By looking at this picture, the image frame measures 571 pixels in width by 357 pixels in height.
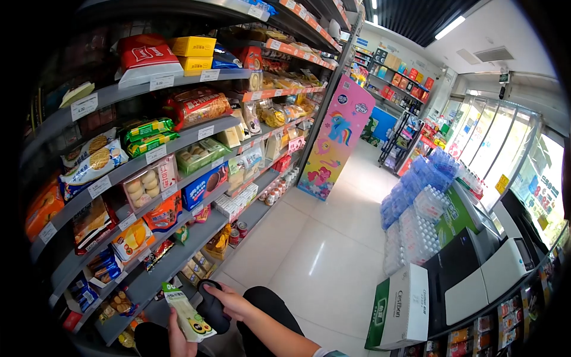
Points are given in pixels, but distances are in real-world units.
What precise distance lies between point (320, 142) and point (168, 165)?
1248 mm

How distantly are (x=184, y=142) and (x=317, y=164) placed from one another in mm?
1335

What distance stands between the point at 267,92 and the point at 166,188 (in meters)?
0.45

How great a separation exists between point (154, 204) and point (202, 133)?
221 mm

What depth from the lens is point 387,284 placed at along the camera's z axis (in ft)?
3.46

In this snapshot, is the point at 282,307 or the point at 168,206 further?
the point at 282,307

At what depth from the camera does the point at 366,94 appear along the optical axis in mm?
1194

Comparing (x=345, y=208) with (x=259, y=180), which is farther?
(x=345, y=208)

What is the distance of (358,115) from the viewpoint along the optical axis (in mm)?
1292

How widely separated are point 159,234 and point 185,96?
41.3 centimetres

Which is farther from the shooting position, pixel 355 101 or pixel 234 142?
pixel 355 101

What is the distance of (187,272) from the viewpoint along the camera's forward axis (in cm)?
63.9

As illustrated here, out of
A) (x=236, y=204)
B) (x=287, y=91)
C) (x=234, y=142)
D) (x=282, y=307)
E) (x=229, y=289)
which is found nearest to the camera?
(x=229, y=289)

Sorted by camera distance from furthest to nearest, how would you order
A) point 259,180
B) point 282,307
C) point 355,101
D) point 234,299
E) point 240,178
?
1. point 355,101
2. point 259,180
3. point 240,178
4. point 282,307
5. point 234,299

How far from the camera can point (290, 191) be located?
1.74m

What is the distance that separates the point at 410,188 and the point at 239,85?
1696 mm

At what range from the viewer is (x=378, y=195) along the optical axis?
233.2cm

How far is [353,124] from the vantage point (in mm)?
1325

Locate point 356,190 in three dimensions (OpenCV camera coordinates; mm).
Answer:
(767, 155, 2361)

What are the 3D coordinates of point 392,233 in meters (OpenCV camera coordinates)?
(0.908, 0.531, 1.551)

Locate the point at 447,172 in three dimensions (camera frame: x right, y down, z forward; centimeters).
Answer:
(134.8, -5.8, 125.3)

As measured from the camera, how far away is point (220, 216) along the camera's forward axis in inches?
31.85

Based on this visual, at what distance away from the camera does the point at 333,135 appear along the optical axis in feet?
4.66
